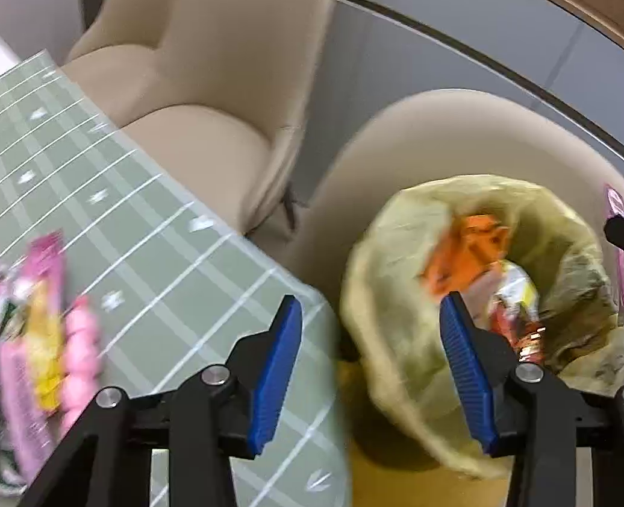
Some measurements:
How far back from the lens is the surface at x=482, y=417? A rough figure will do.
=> 7 centimeters.
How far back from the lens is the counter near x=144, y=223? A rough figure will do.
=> 29 centimeters.
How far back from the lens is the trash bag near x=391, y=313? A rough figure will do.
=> 22 centimeters.
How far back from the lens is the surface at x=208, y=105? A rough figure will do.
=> 90 centimeters.
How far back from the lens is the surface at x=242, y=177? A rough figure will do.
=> 80 centimeters.
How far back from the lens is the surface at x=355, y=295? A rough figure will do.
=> 24 centimeters.
